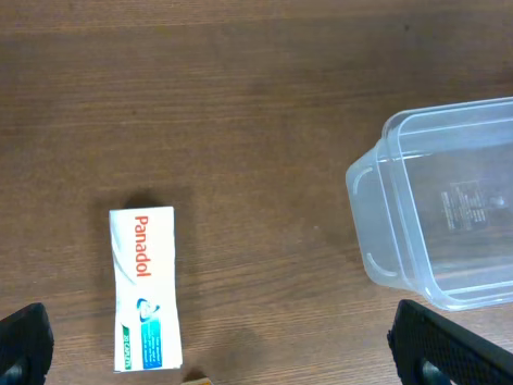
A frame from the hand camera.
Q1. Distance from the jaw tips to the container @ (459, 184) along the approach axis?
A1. Around 23.8 cm

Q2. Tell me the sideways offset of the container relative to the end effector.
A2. 22.6 cm to the right

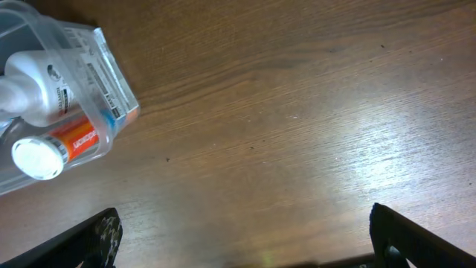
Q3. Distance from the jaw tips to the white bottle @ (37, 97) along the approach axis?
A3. Around 11.0 cm

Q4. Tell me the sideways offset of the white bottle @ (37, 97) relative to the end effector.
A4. 15.7 cm to the left

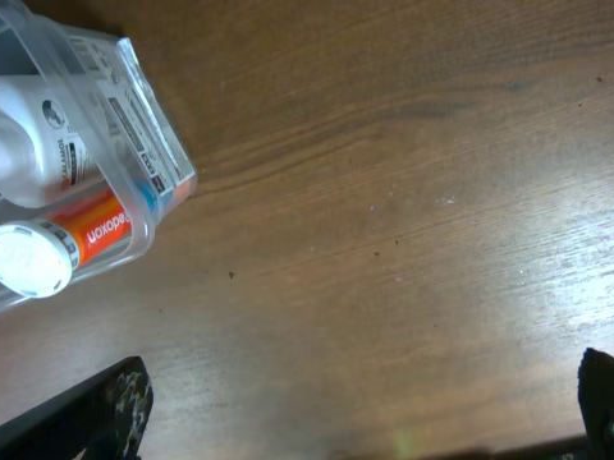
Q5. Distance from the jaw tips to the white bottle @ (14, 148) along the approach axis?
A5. Around 11.3 cm

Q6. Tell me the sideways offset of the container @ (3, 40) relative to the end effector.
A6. 16.8 cm to the left

